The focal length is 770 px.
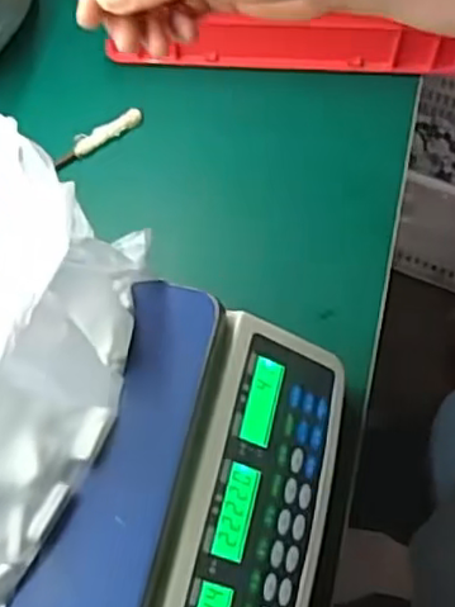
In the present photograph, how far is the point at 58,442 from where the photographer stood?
1.455ft

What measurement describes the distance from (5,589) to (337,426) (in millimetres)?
244

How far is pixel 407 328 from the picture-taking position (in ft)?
4.578

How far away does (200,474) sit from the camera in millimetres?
474

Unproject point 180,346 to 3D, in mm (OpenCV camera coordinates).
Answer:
(-30, 27, 493)

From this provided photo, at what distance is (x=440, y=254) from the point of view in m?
1.299

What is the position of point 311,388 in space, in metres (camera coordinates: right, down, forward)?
(0.057, 0.058, 0.528)

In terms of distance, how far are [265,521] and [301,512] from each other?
29mm

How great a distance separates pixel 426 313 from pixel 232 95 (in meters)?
0.799

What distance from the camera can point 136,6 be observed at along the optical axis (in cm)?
37.3

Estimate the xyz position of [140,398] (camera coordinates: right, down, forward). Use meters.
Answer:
(-0.054, 0.058, 0.475)

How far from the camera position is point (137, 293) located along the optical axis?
0.490 meters

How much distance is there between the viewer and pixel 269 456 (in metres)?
0.501

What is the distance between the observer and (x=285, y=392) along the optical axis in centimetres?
52.0

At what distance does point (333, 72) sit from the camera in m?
0.703
